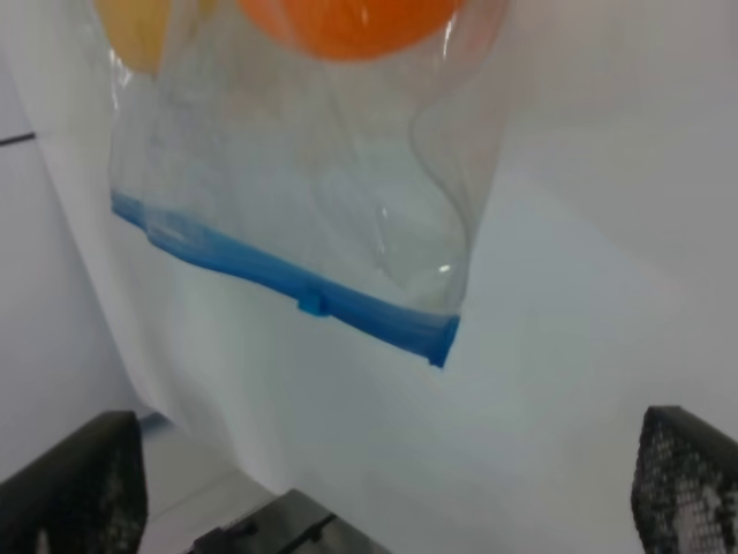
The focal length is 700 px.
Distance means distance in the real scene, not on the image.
dist the spot at pixel <339, 171> to the spot at pixel <119, 309>: 561 mm
dist the spot at pixel <179, 509> to the spot at pixel <49, 211>: 733 mm
dist the spot at pixel <710, 107> to the spot at pixel <103, 260>: 707 mm
range to the spot at pixel <557, 457>: 234 mm
proximity winner the spot at pixel <710, 107> vs the spot at pixel <339, 171>: the spot at pixel <710, 107>
measured depth of the spot at pixel <103, 260>: 756 mm
depth reading for the spot at pixel <119, 309>: 765 mm
